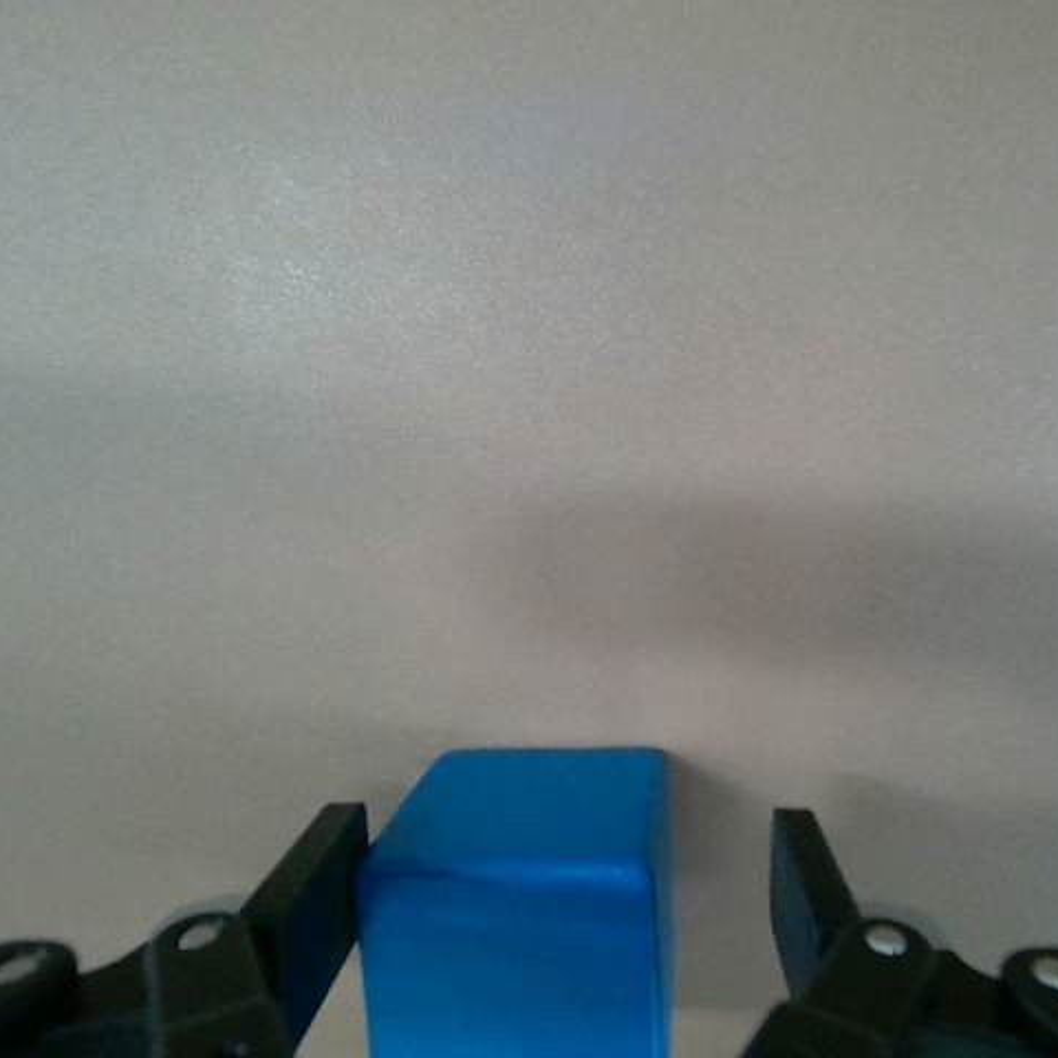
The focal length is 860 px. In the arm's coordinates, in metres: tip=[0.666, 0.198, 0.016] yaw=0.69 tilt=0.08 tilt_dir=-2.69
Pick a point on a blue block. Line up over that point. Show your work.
Blue block: at (519, 895)
Going straight down, the gripper lands at: (577, 842)
Error right in the picture ≈ -0.006 m
Error up in the picture ≈ 0.005 m (measured in the arm's xy plane; from this camera angle, the point appears below the landing spot)
Picture right, in the arm's axes = (cos(yaw), sin(yaw)) = (cos(0.69), sin(0.69)) = (0.771, 0.637)
Picture up, in the arm's axes = (-sin(yaw), cos(yaw)) = (-0.637, 0.771)
Move = error right × picture right + error up × picture up = -0.006 × (0.771, 0.637) + 0.005 × (-0.637, 0.771) = (-0.008, 0.000) m
Target = tip + move = (0.666, 0.198) + (-0.008, 0.000) = (0.658, 0.198) m
Length of the move = √((-0.008)² + 0.000²) = 0.008 m
Lined up already (within 0.02 m)? 0.008 < 0.02, so yes
